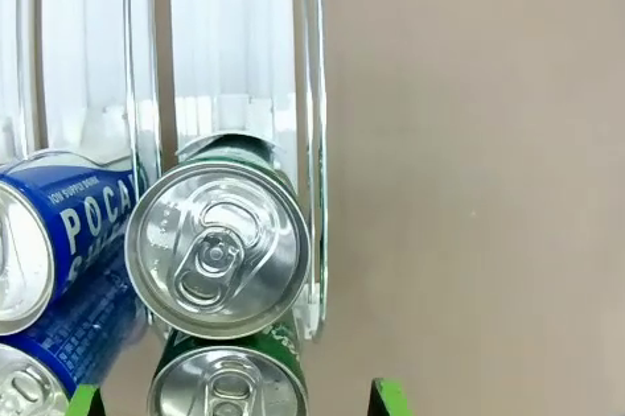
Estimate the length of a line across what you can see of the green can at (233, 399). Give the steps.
Physical span ≈ 4.9 cm
Edges: (148, 412), (306, 388)
Span in the image = sqrt((306 - 148)^2 + (412 - 388)^2) = 160 px
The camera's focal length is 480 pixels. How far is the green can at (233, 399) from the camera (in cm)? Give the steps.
Depth = focal length * physical span / span in the image = 480 * 4.9 / 160 = 14.7 cm
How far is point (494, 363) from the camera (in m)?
0.296
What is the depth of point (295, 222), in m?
0.126
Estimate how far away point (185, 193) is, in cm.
12.4
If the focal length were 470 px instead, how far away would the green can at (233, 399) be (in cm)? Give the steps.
Depth = focal length * physical span / span in the image = 470 * 4.9 / 160 = 14.4 cm
